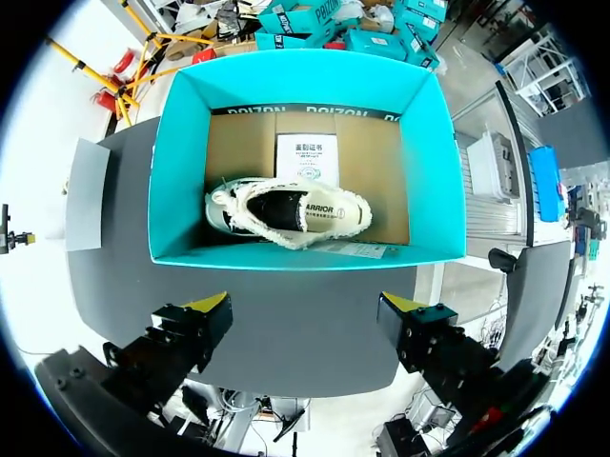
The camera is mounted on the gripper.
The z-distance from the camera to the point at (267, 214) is 11.2 in.
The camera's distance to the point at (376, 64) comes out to 8.2 in.
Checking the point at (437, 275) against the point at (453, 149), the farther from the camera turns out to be the point at (437, 275).
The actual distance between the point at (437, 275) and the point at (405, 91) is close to 51.5 in.
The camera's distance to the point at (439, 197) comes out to 9.8 in.
